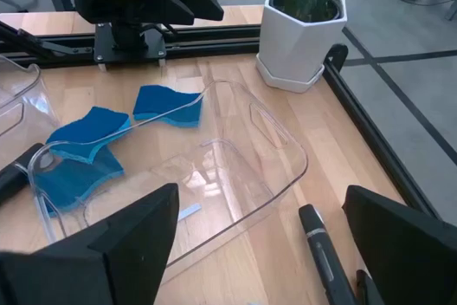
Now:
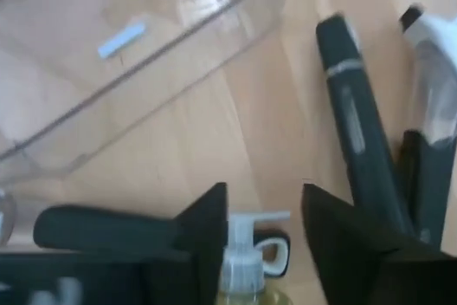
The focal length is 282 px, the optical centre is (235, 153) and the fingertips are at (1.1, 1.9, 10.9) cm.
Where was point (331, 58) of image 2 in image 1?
[308, 227]
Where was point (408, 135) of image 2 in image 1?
[359, 273]
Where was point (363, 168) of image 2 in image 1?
[335, 291]
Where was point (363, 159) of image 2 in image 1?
[334, 285]
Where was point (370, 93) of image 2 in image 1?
[331, 246]
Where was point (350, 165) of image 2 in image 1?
[327, 289]
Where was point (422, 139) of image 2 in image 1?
[366, 276]
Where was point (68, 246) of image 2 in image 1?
out of view
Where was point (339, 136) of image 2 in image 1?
[318, 272]
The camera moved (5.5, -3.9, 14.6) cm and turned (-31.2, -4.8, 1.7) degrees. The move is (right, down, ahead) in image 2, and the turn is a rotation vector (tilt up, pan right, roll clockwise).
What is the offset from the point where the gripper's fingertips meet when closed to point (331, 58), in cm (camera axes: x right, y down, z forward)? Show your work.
Match in image 1: (308, 227)
Lens distortion: small
Without the rotation = (308, 227) rotated by (31.2, 4.8, -1.7) degrees = (335, 67)
Shift in y = 67 - 58 = 9 px, too small to triangulate
Depth by eye ≈ 19.0 cm
Right of the camera = (x - centre x) · depth / focal length = (331 - 235) · 19.0 / 282 = 6.5 cm
Down from the camera = (y - centre y) · depth / focal length = (58 - 153) · 19.0 / 282 = -6.4 cm
Offset = (right, down, depth) - fingertips = (6.5, -6.4, 19.0) - (1.1, 1.9, 10.9) = (5.4, -8.3, 8.1) cm
Would closing now pinch that exact spot? no
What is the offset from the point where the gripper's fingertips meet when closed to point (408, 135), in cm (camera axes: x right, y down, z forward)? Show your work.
Match in image 1: (359, 273)
Lens distortion: small
Without the rotation = (359, 273) rotated by (31.2, 4.8, -1.7) degrees = (380, 110)
Shift in x = 380 - 408 = -28 px
Pixels from centre = 380 - 235 = 145 px
Depth = (focal length · move right - pixels from centre · move ahead) / shift = (282 · 5.5 - 145 · 14.6) / (-28) = (1551 - 2117) / (-28) = -566 / (-28) = 20.2 cm
Right of the camera ≈ 12.6 cm
Down from the camera ≈ -1.3 cm
Offset = (right, down, depth) - fingertips = (12.6, -1.3, 20.2) - (1.1, 1.9, 10.9) = (11.5, -3.2, 9.3) cm
Would closing now pinch that exact spot? no
